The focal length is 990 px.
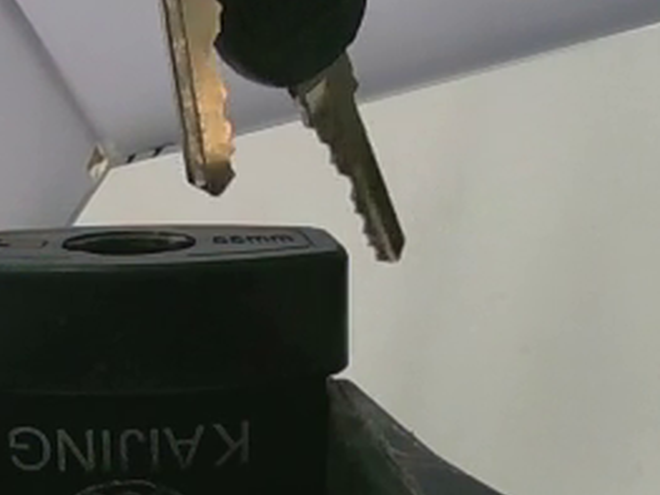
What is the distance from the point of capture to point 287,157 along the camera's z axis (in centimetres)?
69.6

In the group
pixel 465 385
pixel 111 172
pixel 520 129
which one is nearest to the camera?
pixel 465 385

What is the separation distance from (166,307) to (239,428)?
0.057 ft

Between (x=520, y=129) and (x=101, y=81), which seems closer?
(x=520, y=129)

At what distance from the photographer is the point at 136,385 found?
115mm

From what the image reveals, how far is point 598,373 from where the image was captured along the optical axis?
429 millimetres

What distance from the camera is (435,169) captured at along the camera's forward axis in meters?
0.60

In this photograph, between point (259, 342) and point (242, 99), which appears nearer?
point (259, 342)

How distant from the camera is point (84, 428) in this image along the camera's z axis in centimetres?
11.5

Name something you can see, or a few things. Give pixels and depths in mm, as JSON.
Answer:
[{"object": "padlock", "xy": [126, 410], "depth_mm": 115}]

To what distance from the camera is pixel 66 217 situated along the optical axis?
0.83 meters

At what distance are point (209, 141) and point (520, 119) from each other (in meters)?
0.50

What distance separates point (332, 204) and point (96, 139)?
348 millimetres

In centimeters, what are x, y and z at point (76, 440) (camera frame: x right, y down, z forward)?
(-3.1, 2.3, 11.5)

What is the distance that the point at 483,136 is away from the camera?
61.2 cm

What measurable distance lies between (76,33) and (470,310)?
1.586 feet

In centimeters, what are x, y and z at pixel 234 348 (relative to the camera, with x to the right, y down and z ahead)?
(-1.2, 1.2, 11.8)

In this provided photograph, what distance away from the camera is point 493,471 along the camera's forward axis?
0.41 meters
